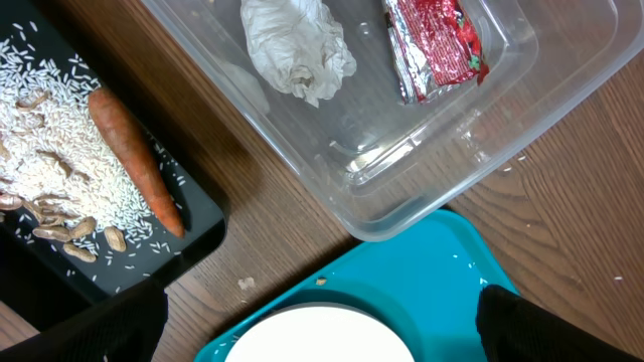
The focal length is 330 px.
Operator: Would nudging the white tissue at (303, 59) rightward in the camera's view give it more room from the orange carrot at (117, 125)?
Robot: yes
Operator: Which horizontal direction in the camera image points from the white tissue at (303, 59) toward the orange carrot at (117, 125): right or left?
Robot: left
Operator: Suppose you stand behind the camera facing the same way. Which shoulder, left or right, is the black tray at (50, 290) closer to?
Robot: left
